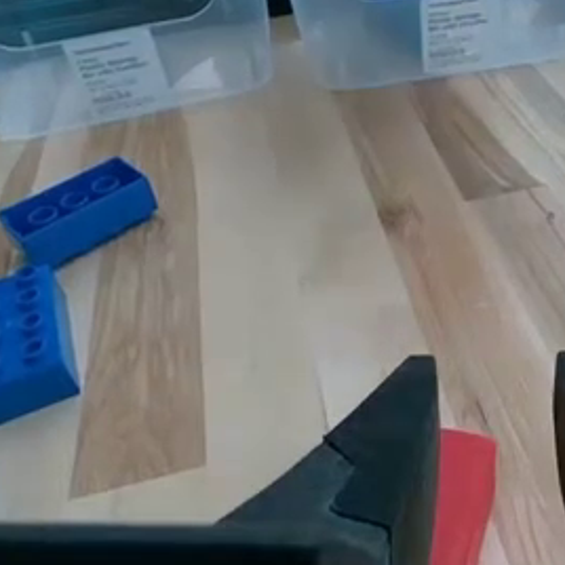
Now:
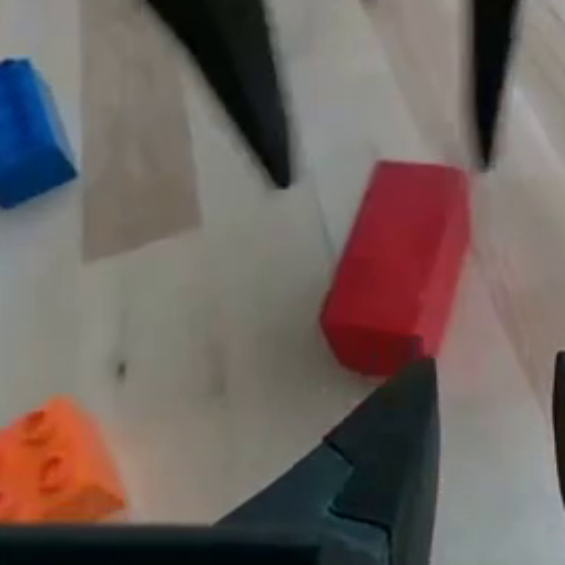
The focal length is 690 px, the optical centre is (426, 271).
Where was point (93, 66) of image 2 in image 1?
[112, 274]
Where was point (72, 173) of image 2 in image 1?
[74, 390]
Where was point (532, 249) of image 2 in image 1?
[560, 525]
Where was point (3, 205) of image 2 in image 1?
out of view
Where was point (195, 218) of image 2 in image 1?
[199, 456]
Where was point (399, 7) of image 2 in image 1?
[423, 242]
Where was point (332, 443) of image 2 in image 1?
on the gripper
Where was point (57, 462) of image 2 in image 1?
out of view
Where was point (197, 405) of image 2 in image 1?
out of view
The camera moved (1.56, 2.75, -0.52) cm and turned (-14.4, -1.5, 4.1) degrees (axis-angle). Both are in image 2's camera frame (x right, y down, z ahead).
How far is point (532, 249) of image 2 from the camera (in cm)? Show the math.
Match in image 1: (560, 525)
Lens distortion: small
Corrected for the turn = (560, 525) rotated by (14.4, 1.5, -4.1) degrees = (582, 332)
Shift in y = 332 − 249 = 83 px
Pixels from centre = 332 − 271 = 61 px
Depth = (focal length × move down − pixels from centre × move ahead) / shift = (690 × 2.75 − 61 × (-0.52)) / 83 = (1897.5 − (-31.72)) / 83 = 1929.22 / 83 = 23.2 cm
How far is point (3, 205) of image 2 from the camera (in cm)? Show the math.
Match in image 1: out of view, so can't triangulate
Estimated depth ≈ 26.9 cm
